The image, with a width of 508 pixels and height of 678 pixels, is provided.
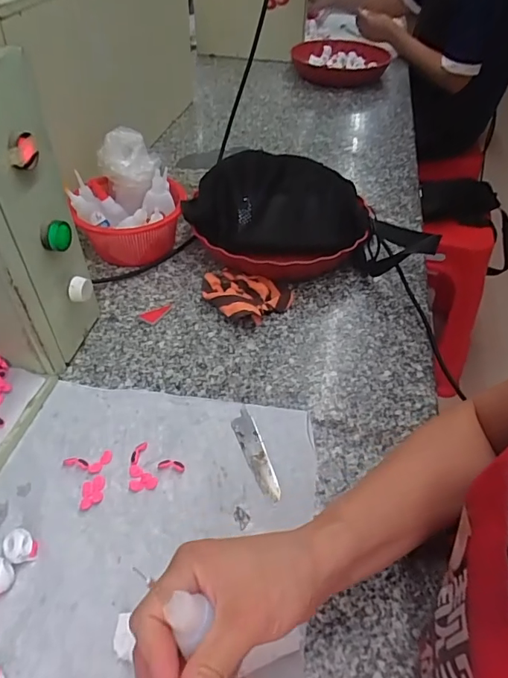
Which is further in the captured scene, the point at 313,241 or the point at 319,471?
the point at 313,241

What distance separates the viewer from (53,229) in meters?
0.43

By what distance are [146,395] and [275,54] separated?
1.19m

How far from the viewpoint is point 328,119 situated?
103.1 centimetres

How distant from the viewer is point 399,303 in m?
0.60

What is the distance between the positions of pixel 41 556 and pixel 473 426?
351 millimetres

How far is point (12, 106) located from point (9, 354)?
23.1 centimetres

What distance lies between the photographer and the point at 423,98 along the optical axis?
130.7 cm

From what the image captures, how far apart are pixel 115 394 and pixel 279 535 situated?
269mm

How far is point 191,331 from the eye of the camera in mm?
557

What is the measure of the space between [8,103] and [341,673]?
0.48 metres

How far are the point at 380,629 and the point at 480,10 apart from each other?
1.39 m

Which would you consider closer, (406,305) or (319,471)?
(319,471)

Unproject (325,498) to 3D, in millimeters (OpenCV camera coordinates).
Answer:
(62, 140, 417)

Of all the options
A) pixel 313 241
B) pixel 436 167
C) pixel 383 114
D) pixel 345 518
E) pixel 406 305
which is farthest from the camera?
pixel 436 167

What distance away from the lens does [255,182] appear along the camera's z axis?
637 millimetres

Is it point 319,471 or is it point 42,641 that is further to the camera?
point 319,471

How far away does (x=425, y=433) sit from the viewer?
1.251 ft

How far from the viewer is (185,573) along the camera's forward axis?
255mm

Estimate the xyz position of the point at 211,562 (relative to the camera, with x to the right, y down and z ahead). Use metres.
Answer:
(-0.023, 0.121, 0.257)

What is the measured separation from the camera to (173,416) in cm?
47.2

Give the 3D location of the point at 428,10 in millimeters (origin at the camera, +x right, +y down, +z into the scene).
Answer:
(466, -878, 1266)

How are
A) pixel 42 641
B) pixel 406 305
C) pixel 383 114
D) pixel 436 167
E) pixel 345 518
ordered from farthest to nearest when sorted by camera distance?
pixel 436 167
pixel 383 114
pixel 406 305
pixel 42 641
pixel 345 518
